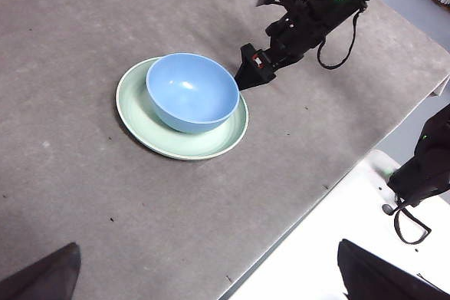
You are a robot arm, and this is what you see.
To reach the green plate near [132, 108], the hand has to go left.
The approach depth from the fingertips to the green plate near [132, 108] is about four hundred two millimetres.
